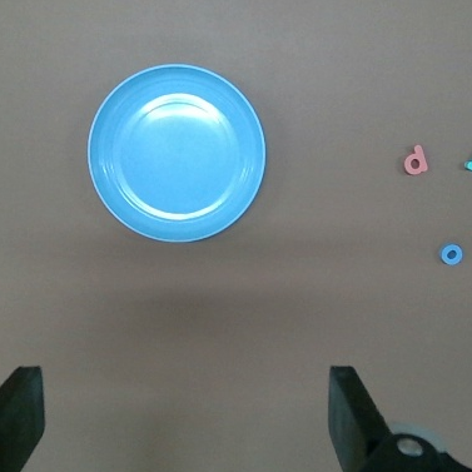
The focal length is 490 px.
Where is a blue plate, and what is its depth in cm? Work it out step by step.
Position in the image: (177, 137)
Opposite edges: (176, 64), (176, 241)
Size in the image = 241 − 64 = 177 px
Real size ≈ 19.6 cm
Distance = focal length × real size / size in the image = 490 × 19.6 / 177 = 54.3 cm
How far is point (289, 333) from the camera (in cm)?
58.7
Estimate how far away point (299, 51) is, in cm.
54.7
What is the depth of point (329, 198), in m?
0.567
